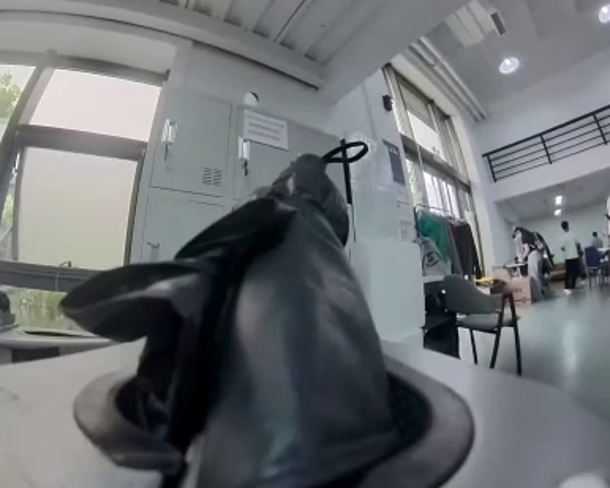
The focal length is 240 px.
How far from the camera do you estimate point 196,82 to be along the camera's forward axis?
120.5 cm

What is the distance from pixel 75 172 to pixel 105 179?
7.75 inches

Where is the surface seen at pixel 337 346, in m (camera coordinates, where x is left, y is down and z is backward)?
(-0.011, 0.032, -0.073)

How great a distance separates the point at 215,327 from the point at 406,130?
4.041 meters

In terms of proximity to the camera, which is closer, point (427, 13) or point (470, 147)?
point (427, 13)

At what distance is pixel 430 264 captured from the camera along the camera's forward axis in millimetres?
2228

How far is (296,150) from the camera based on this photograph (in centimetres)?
102.4

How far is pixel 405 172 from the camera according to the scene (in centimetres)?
250.1

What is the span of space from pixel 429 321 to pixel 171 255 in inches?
75.36

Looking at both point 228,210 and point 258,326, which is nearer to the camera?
point 258,326

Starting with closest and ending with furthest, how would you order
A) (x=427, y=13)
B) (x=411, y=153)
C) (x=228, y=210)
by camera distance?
(x=228, y=210) → (x=427, y=13) → (x=411, y=153)

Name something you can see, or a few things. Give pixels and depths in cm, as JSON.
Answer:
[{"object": "umbrella", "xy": [263, 334], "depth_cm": 7.1}]

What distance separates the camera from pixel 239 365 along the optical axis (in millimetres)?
69

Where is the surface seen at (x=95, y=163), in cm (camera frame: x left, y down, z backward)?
(125.7, -46.3, -105.8)

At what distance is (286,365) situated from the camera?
2.61 inches

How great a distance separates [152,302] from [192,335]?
17 millimetres

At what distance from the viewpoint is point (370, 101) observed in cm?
234.0

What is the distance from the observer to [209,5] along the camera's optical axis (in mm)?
1075
